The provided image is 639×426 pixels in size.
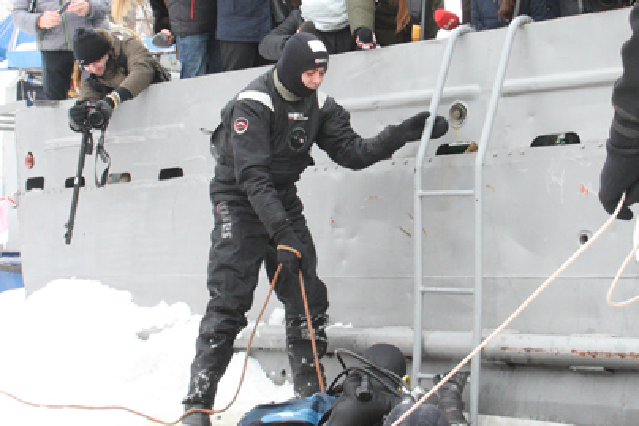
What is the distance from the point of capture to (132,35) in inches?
257

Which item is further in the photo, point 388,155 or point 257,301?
point 257,301

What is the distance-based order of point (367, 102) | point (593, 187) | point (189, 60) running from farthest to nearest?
point (189, 60), point (367, 102), point (593, 187)

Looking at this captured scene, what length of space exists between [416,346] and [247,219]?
40.6 inches

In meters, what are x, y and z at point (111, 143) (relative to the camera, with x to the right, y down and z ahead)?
(-1.31, -0.44, 6.64)

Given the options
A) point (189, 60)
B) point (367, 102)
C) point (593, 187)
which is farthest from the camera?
point (189, 60)

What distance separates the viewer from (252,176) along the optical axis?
4.80 m

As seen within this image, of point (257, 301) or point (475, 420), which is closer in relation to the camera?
point (475, 420)

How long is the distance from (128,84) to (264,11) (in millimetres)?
933

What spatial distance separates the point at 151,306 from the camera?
248 inches

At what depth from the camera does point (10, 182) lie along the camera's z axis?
47.4 feet

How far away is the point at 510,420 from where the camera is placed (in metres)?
4.55

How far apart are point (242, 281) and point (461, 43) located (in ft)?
5.00

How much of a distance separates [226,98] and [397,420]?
3.37 metres

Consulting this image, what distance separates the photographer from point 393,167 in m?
5.12

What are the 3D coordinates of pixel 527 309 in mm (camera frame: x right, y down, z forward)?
(919, 425, 4581)

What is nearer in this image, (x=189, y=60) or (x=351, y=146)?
(x=351, y=146)

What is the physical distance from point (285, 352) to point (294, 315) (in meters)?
0.58

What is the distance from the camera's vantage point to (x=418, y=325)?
15.3 feet

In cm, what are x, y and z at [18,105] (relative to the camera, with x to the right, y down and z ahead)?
(-217, -78, 762)

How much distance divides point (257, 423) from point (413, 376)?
2.27 feet

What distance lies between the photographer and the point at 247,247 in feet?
16.5

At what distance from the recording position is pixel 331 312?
17.6 ft
